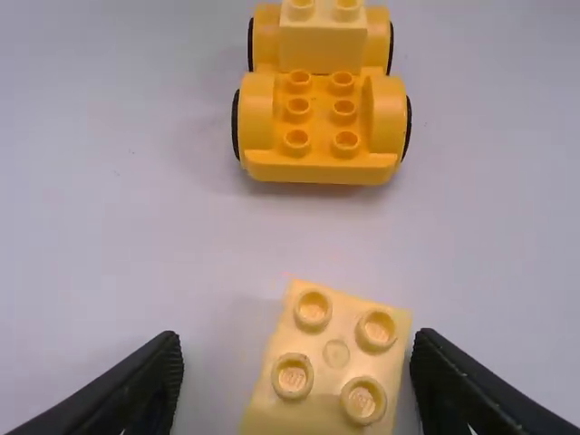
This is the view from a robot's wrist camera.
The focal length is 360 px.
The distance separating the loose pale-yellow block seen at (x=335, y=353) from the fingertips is 1.4 centimetres.
